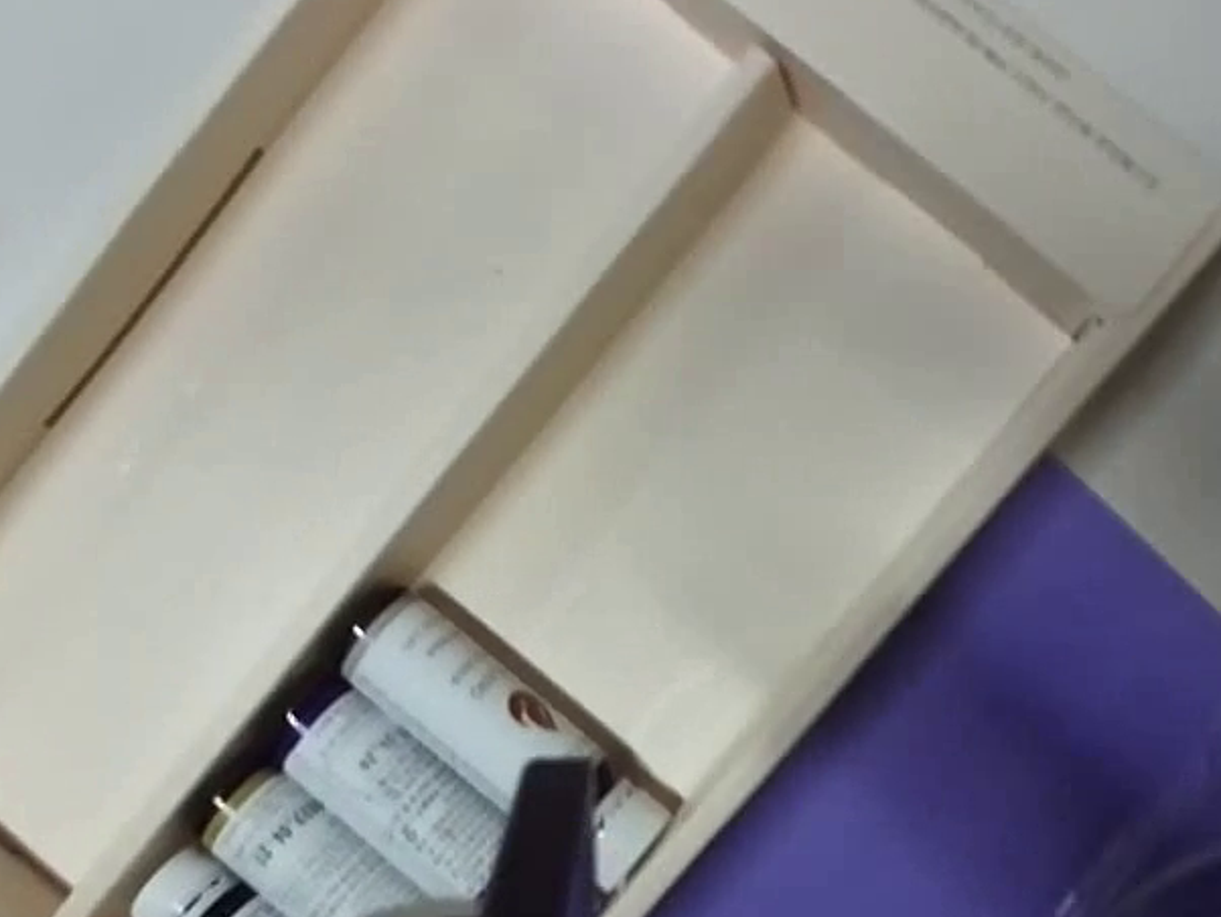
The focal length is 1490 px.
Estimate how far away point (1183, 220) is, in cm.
29.7
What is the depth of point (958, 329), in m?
0.324
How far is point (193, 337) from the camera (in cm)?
33.8
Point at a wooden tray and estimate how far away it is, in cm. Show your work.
Location: (656, 244)
Endpoints: (157, 179), (808, 725)
Size in pixels = √((808 - 157)² + (725 - 179)²) = 850 px
Actual size ≈ 18.2 cm
Depth = focal length · actual size / size in pixels = 1490 · 18.2 / 850 = 31.9 cm
